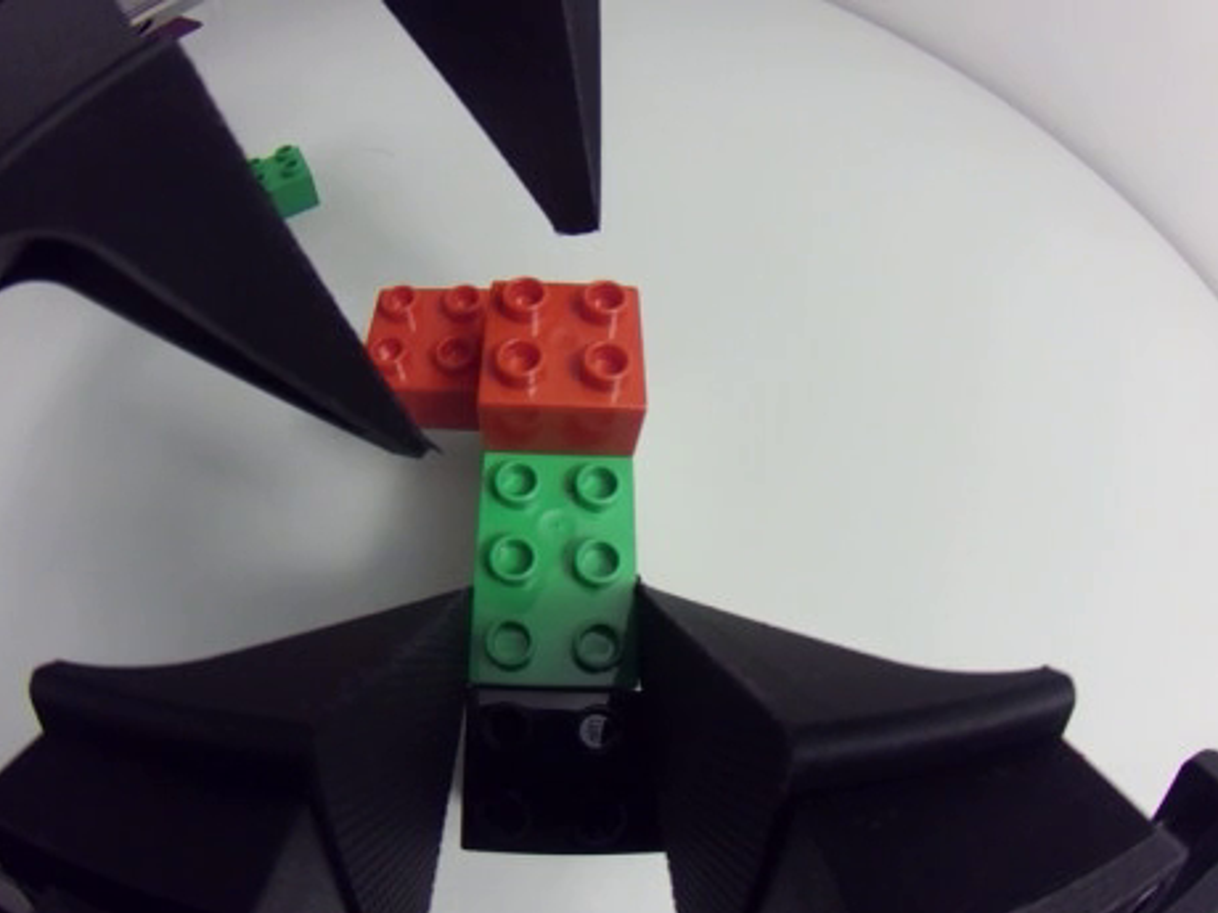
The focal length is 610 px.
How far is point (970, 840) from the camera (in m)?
0.03
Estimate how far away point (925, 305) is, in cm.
23.8
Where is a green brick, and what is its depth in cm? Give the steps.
Position in the image: (560, 543)
Opposite edges: (552, 687), (560, 456)
Size in pixels = √((560 − 552)² + (687 − 456)²) = 231 px
Actual size ≈ 4.8 cm
Depth = focal length × actual size ÷ size in pixels = 610 × 4.8 ÷ 231 = 12.7 cm
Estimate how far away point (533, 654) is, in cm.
11.0
